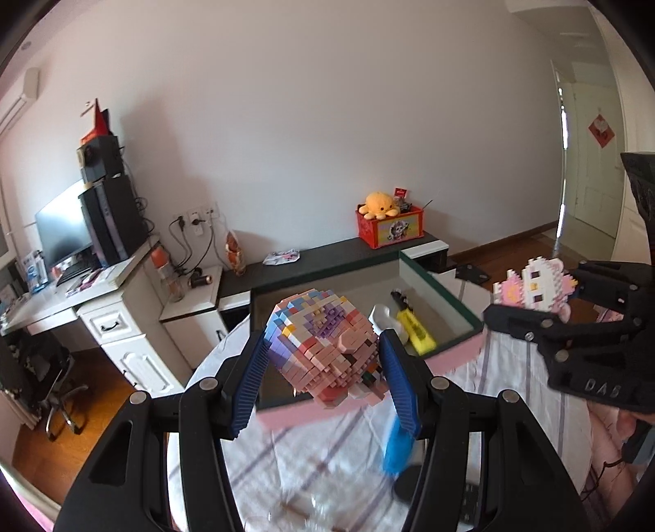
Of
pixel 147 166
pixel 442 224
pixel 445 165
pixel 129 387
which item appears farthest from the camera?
pixel 442 224

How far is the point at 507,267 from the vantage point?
5.238ft

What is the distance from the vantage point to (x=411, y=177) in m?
1.413

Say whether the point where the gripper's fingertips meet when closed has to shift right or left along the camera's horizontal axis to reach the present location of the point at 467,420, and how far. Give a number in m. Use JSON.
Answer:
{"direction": "right", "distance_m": 0.042}

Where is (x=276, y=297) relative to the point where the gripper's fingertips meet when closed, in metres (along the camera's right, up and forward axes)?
(-0.078, -0.014, 0.304)

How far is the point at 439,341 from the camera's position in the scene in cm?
31.5

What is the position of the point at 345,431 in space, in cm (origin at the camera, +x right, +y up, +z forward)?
(2.6, -17.7, 23.5)

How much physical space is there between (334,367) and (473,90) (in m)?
2.061

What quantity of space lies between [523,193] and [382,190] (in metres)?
1.599

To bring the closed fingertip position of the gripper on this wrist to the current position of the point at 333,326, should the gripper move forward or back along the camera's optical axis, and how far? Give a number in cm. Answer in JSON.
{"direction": "back", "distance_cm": 2.2}

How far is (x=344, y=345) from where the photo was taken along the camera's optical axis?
0.100 meters

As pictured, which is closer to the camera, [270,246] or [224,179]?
[224,179]

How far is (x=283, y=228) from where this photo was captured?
4.464ft

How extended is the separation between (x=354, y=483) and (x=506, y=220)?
239.2cm

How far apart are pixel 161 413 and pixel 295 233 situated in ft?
4.439

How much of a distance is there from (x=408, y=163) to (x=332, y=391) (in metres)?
1.545

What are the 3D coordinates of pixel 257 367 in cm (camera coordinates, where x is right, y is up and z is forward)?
(-2.7, -4.1, 9.6)

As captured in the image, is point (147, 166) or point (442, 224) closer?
point (147, 166)

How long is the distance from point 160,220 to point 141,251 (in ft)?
0.879

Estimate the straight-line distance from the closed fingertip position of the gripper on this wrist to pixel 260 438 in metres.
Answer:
0.202

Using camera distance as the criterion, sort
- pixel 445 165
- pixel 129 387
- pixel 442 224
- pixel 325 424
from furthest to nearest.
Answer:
pixel 442 224 → pixel 445 165 → pixel 129 387 → pixel 325 424

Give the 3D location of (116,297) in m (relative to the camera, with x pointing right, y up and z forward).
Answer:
(-0.776, -0.105, 0.717)

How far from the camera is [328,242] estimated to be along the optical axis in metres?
1.462

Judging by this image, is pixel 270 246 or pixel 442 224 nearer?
pixel 270 246

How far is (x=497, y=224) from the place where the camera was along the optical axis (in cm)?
177.9

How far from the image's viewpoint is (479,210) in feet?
5.451

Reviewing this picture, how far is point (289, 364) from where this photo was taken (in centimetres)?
9.7
